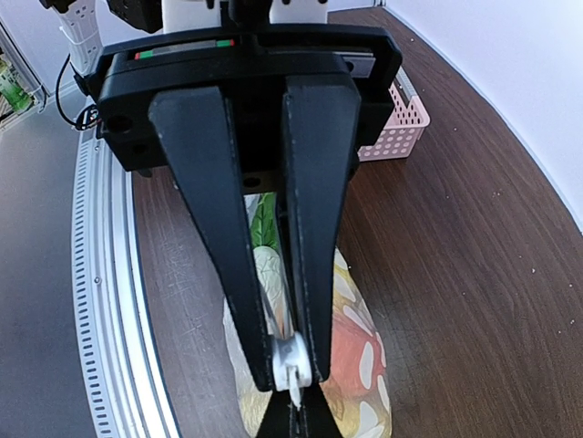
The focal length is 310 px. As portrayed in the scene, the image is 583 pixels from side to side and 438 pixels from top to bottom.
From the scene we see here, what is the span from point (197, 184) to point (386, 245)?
368 millimetres

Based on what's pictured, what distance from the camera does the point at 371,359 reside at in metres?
0.204

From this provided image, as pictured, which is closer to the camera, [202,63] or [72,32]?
[202,63]

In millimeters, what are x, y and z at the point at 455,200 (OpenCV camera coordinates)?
(244, -26, 429)

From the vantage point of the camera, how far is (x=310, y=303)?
7.1cm

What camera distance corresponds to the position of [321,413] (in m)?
0.065

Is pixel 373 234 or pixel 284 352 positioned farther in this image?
pixel 373 234

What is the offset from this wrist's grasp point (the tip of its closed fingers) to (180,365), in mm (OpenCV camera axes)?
(-146, 131, 247)

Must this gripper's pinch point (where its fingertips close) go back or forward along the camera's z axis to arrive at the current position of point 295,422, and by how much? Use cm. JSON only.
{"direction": "back", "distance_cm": 2.5}

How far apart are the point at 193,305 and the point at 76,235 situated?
0.830 feet

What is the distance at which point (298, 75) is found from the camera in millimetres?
72

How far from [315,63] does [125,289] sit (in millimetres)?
422

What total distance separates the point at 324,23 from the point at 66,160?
64.6 cm

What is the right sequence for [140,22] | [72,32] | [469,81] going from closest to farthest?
[140,22], [72,32], [469,81]

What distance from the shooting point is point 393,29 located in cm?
66.3

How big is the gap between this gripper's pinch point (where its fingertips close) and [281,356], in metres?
0.029

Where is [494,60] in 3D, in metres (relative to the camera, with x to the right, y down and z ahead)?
(0.410, -0.323, 0.491)

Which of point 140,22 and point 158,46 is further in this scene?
point 140,22

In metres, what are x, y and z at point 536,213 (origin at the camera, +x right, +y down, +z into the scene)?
(0.403, -0.005, 0.410)

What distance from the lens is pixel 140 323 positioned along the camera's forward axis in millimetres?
363

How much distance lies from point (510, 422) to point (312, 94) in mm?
457

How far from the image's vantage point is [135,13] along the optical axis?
5.46 inches

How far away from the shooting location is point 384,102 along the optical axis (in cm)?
9.8

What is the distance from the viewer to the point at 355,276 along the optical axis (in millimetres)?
384

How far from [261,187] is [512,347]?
1.348ft

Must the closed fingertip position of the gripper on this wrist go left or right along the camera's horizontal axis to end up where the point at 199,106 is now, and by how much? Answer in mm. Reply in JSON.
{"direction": "left", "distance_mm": 24}

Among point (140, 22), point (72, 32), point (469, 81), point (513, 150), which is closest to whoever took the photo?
point (140, 22)
